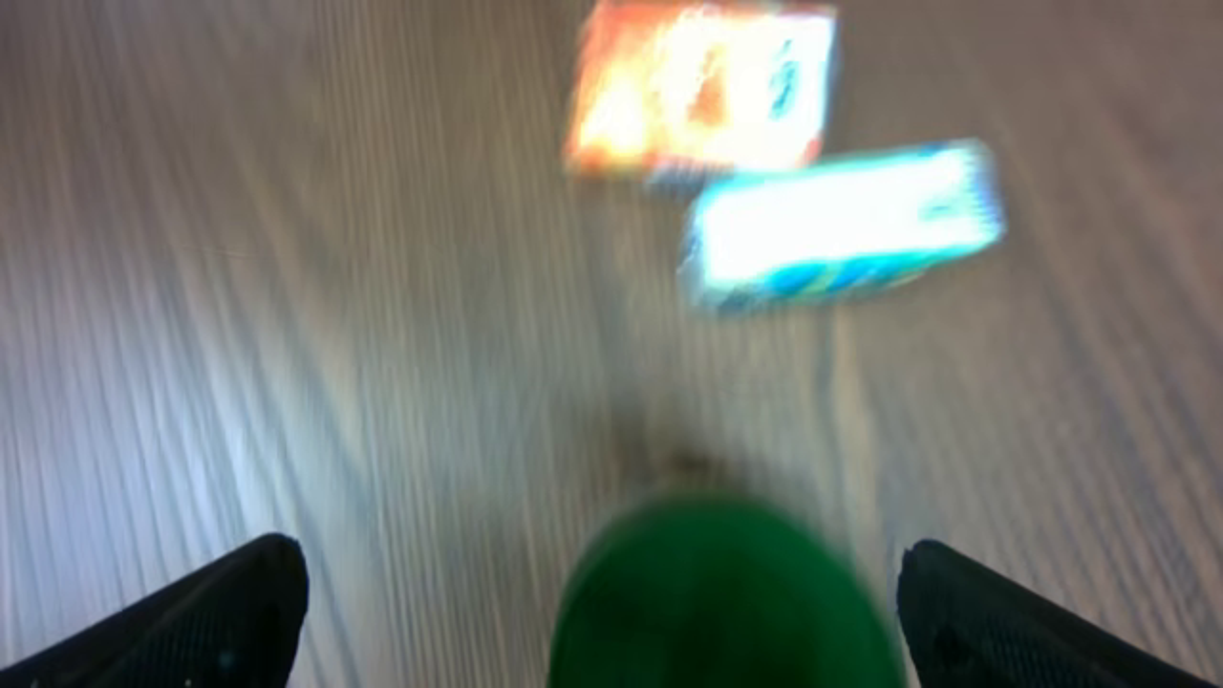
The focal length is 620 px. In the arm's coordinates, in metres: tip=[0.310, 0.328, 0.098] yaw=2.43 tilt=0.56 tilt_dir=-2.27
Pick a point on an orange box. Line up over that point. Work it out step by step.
Orange box: pixel (702, 75)
Where the gripper would land: (606, 541)
Error right in the image ≈ 0.027 m
Error up in the image ≈ 0.129 m
Image right, in the arm's axes = (cos(yaw), sin(yaw)) = (cos(2.43), sin(2.43)) = (-0.757, 0.653)
Image up, in the arm's axes = (-sin(yaw), cos(yaw)) = (-0.653, -0.757)
Move = error right · image right + error up · image up = 0.027 · (-0.757, 0.653) + 0.129 · (-0.653, -0.757) = (-0.105, -0.080) m
New position = tip + move = (0.310, 0.328) + (-0.105, -0.080) = (0.205, 0.248) m
Length of the move = √((-0.105)² + (-0.080)²) = 0.132 m
Lined up to begin with (within 0.02 m)? 0.132 ≥ 0.02, so no
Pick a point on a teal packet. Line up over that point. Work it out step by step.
Teal packet: pixel (834, 230)
Where the gripper would land: (606, 541)
Error right in the image ≈ 0.057 m
Error up in the image ≈ 0.072 m
Image right, in the arm's axes = (cos(yaw), sin(yaw)) = (cos(2.43), sin(2.43)) = (-0.757, 0.653)
Image up, in the arm's axes = (-sin(yaw), cos(yaw)) = (-0.653, -0.757)
Move = error right · image right + error up · image up = 0.057 · (-0.757, 0.653) + 0.072 · (-0.653, -0.757) = (-0.090, -0.017) m
New position = tip + move = (0.310, 0.328) + (-0.090, -0.017) = (0.220, 0.311) m
Length of the move = √((-0.090)² + (-0.017)²) = 0.092 m
Lined up to begin with (within 0.02 m)? 0.092 ≥ 0.02, so no
